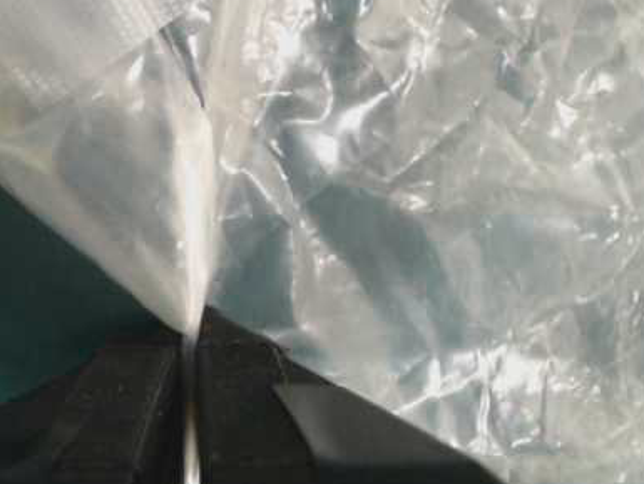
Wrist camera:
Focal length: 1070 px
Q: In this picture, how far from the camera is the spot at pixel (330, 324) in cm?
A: About 17.0 cm
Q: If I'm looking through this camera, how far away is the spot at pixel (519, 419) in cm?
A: About 19.7 cm
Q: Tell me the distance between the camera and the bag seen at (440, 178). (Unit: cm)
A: About 18.1 cm
